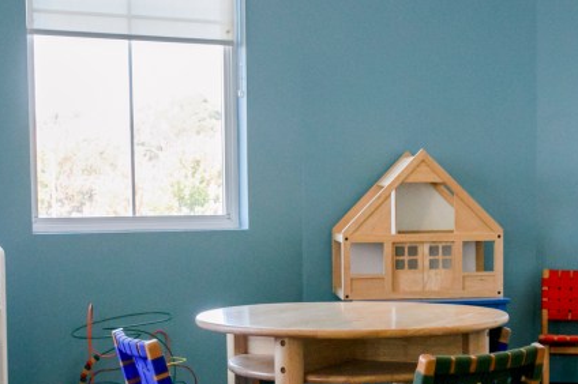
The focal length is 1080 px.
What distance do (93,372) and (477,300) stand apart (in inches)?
87.8

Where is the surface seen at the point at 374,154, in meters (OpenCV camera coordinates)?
(0.54, -0.23, 6.84)

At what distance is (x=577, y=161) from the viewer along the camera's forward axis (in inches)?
271

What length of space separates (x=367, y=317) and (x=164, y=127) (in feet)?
10.1

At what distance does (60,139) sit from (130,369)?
300 cm

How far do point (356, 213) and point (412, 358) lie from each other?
9.57 ft

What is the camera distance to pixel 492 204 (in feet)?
22.8

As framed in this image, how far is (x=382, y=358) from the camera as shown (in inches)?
147

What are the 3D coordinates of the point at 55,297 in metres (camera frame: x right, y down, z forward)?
(-1.33, 0.61, 6.22)

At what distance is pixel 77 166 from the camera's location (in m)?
6.41

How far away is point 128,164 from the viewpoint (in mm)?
6525

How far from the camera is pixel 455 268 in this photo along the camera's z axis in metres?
6.26

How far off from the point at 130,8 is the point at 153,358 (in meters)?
3.59

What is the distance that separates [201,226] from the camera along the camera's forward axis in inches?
261

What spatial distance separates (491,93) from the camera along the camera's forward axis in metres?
6.95

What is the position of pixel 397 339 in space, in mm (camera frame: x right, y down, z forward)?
(377, 514, 3725)

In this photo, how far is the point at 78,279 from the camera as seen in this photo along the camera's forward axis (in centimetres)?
627

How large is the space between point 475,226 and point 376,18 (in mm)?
1501
